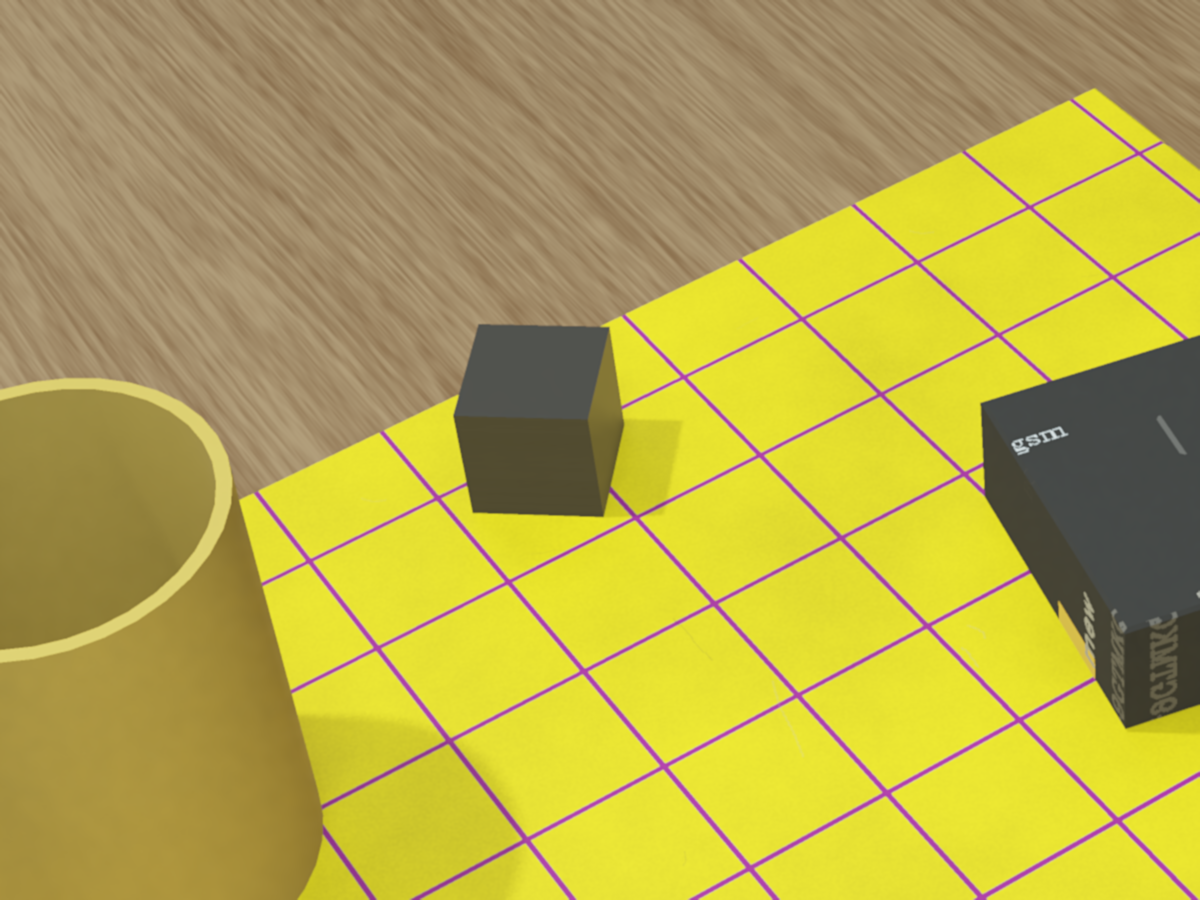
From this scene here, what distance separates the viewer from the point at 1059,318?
29.33 inches

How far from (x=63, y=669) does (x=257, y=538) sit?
154 millimetres

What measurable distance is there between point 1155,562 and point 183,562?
0.195 metres

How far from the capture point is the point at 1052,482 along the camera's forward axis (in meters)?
0.664

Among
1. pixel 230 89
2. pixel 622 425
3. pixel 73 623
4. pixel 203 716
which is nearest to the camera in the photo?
pixel 203 716

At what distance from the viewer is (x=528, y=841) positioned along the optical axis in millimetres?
650

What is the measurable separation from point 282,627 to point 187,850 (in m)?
0.097

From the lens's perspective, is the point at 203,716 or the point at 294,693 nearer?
the point at 203,716

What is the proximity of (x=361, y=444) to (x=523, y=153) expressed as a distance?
1220 mm

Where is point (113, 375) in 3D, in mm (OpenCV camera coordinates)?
(-279, -43, 1844)

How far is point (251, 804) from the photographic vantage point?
0.620 meters

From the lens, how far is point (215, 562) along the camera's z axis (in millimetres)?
585

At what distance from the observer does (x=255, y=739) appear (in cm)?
61.4

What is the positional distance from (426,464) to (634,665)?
8.2cm

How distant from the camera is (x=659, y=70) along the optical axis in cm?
199.3

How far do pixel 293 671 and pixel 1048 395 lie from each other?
172mm

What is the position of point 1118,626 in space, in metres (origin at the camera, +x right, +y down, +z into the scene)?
(0.102, 0.035, 0.635)

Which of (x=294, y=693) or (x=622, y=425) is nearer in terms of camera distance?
(x=294, y=693)

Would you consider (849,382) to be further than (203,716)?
Yes

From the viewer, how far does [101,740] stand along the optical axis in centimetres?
58.5

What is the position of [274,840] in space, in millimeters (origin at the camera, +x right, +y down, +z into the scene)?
(-64, 77, 631)

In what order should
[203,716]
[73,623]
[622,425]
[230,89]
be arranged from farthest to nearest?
1. [230,89]
2. [622,425]
3. [73,623]
4. [203,716]

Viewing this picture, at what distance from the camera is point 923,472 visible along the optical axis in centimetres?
71.4
